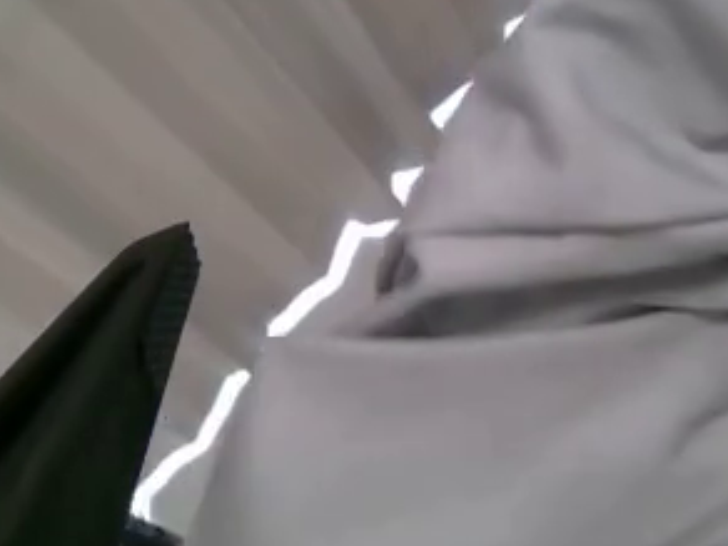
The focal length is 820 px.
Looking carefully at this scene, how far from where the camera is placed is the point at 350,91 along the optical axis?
4.975ft

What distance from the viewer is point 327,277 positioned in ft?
5.421

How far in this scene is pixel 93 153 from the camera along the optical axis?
1.281m

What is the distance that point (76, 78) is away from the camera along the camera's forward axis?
3.987 ft

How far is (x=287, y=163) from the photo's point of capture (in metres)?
1.503

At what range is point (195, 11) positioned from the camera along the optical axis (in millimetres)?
1285

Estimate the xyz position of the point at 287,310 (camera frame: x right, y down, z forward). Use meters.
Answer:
(-0.144, 0.075, 1.627)

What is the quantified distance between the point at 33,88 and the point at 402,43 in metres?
0.685

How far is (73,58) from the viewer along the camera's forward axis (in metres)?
1.201

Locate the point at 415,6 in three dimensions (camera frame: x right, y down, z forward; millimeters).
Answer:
(103, -512, 1554)

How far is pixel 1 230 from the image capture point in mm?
1234

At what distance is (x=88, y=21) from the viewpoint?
3.922 feet

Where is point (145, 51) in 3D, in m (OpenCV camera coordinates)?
(-0.326, -0.337, 1.264)

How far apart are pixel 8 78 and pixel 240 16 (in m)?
0.369
